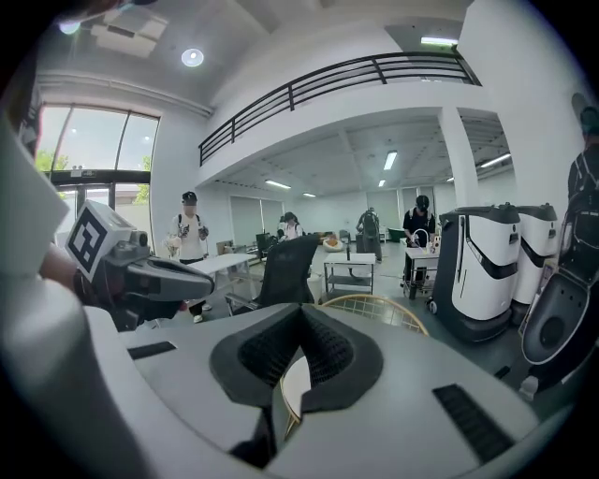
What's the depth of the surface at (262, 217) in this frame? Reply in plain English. The surface at (262, 217) has a depth from the camera of 240.0 inches.
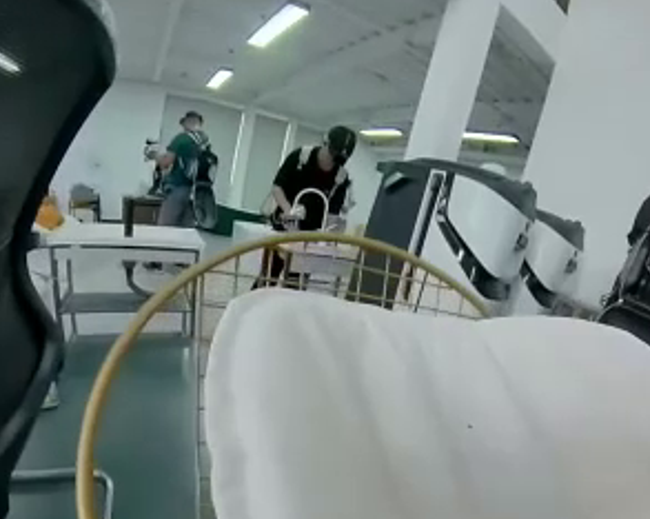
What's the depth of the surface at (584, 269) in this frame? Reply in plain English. The surface at (584, 269) has a depth from the camera of 70.9 inches.
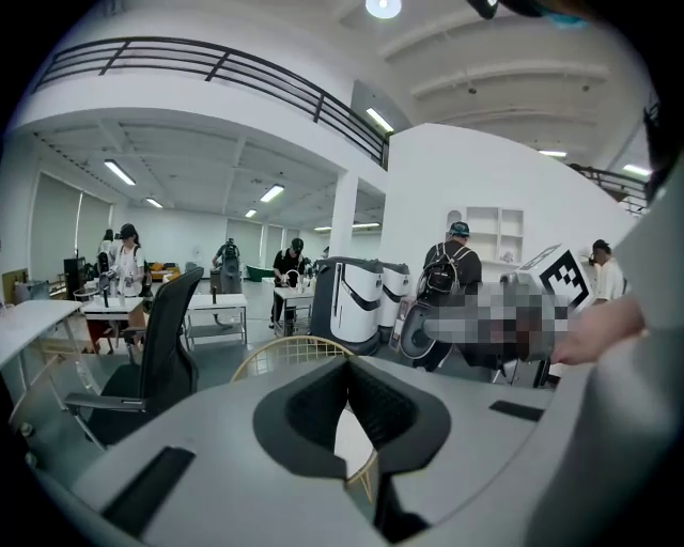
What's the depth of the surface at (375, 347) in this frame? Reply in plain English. The surface at (375, 347) has a depth from the camera of 70.0 inches.
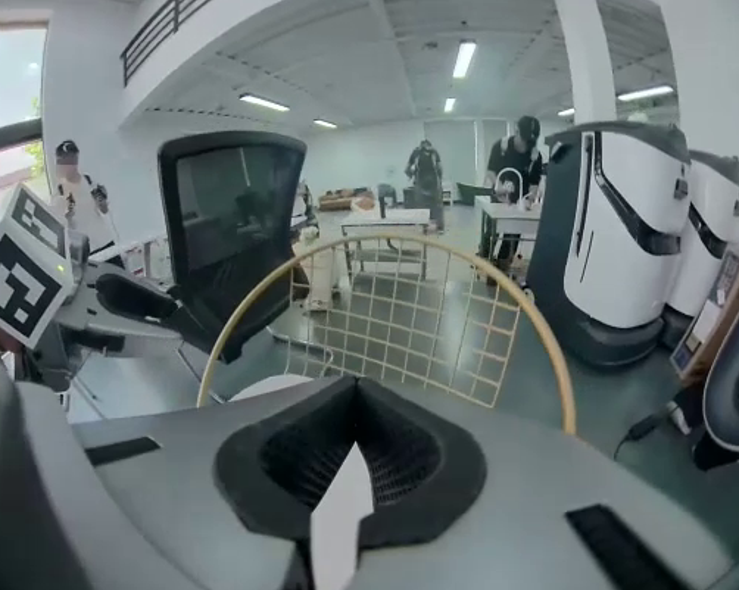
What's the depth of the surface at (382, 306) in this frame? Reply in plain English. The surface at (382, 306) has a depth from the camera of 60.5 inches.
